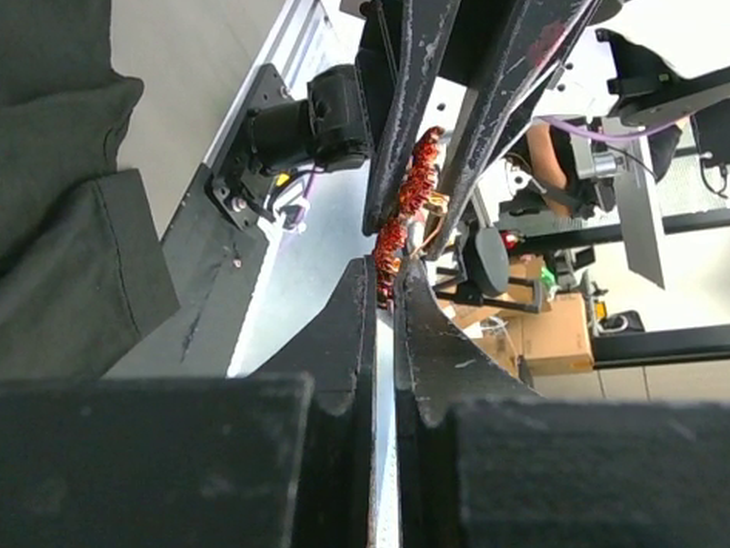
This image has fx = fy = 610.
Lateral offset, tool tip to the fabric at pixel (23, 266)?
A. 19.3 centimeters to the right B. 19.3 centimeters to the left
B.
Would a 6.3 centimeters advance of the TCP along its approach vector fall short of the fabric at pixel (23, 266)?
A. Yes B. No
A.
